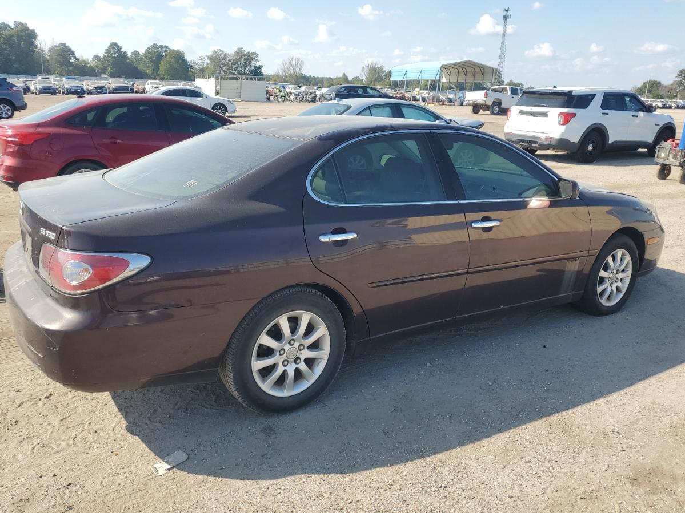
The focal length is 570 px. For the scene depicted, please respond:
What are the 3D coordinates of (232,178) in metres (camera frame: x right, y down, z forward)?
(-0.62, -0.43, 3.19)

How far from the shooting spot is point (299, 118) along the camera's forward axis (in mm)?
4236

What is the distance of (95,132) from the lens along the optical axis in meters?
7.62

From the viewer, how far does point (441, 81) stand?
57.6 meters

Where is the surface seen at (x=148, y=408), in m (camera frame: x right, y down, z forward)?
(-1.14, 0.89, 3.33)

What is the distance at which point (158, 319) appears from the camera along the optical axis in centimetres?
273

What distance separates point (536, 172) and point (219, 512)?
3.26m

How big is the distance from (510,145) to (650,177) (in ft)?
34.3

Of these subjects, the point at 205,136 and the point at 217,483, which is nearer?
the point at 217,483

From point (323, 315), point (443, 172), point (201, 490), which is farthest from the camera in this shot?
point (443, 172)

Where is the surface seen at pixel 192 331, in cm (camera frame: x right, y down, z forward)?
(-75, 38, 283)

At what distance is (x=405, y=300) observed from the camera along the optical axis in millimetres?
3613

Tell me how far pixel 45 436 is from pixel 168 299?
1.08 m

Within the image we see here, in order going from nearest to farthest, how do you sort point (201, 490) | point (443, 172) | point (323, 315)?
point (201, 490) → point (323, 315) → point (443, 172)

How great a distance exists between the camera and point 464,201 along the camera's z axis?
3853mm

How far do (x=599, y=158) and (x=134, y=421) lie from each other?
1544 centimetres

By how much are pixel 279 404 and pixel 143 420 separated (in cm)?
77

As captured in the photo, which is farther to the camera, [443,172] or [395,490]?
[443,172]

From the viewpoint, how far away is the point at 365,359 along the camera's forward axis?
4.04 meters

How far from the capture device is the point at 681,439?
10.5 feet

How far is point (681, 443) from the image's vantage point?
10.4 ft

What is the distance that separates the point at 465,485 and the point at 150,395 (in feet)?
6.35

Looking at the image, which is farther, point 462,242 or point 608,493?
point 462,242
